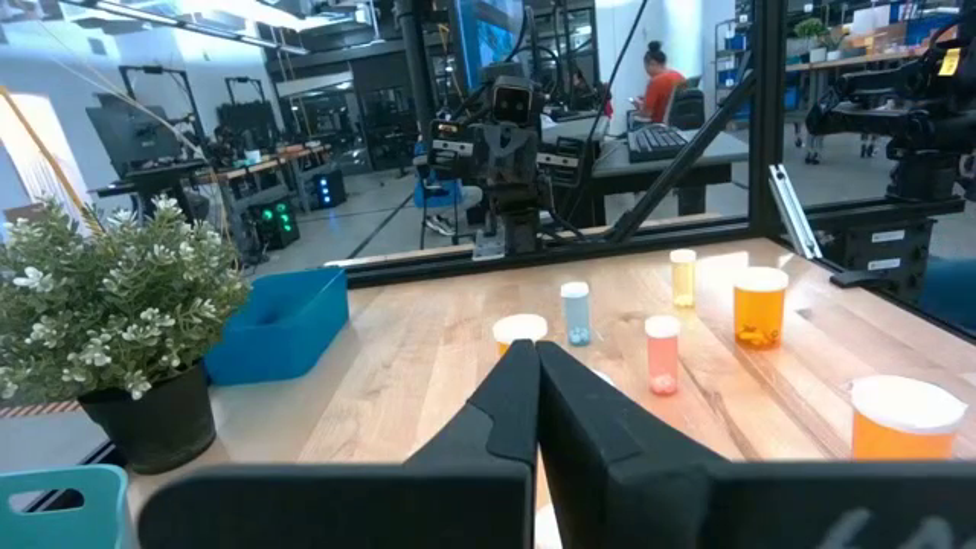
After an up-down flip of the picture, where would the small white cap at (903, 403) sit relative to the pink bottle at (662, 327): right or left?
right
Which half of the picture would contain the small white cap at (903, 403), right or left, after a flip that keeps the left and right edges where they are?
right
